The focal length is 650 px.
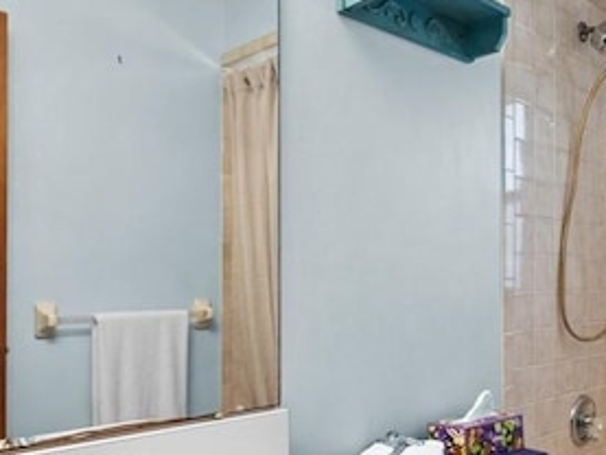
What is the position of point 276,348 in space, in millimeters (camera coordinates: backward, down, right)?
(-1287, 240, -45)

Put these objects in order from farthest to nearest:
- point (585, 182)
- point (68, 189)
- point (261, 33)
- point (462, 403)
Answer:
1. point (585, 182)
2. point (462, 403)
3. point (261, 33)
4. point (68, 189)

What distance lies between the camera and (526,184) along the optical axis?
183cm

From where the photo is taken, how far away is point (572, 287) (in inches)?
77.0

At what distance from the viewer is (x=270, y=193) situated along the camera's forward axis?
1.30 meters

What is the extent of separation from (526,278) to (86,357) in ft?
3.93

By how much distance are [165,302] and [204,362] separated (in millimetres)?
129

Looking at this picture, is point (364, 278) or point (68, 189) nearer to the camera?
point (68, 189)

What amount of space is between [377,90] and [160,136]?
0.51 metres

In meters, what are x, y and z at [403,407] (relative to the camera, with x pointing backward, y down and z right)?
(-1.47, 0.42, 0.24)

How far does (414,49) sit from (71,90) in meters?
0.79

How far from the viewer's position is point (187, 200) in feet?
4.05

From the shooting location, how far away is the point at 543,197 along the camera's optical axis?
1.88 metres

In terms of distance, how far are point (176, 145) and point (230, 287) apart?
0.27m

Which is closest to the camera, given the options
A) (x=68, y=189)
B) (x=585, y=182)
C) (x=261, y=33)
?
(x=68, y=189)

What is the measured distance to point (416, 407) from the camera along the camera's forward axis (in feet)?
4.90

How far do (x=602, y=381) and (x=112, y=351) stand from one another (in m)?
1.66

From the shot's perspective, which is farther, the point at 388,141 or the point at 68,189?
the point at 388,141

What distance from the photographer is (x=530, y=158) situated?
1844 mm

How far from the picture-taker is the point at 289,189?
133cm

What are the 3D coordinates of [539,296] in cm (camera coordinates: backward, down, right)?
(-183, 20, 70)

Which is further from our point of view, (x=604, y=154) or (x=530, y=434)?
(x=604, y=154)

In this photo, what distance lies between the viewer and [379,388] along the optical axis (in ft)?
4.68
